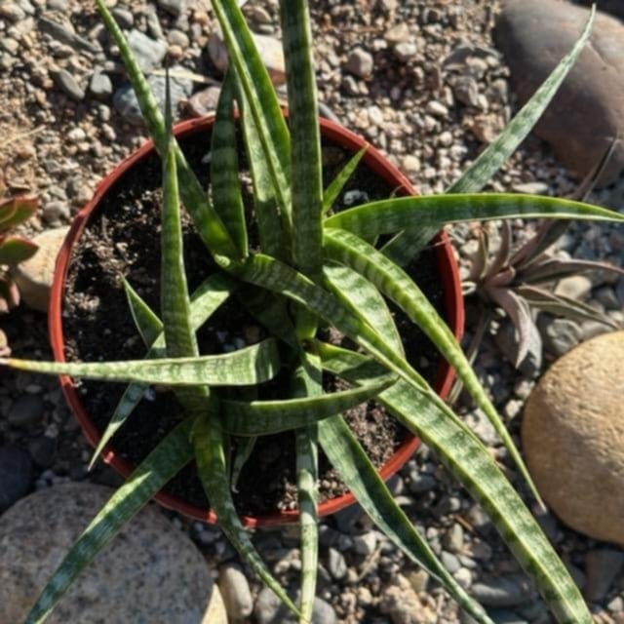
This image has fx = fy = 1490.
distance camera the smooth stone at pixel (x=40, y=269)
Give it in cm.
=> roughly 62.1 cm
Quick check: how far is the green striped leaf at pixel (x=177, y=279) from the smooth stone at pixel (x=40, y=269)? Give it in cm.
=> roughly 14.5 cm
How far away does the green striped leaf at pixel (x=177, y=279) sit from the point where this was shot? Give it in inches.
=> roughly 19.5 in
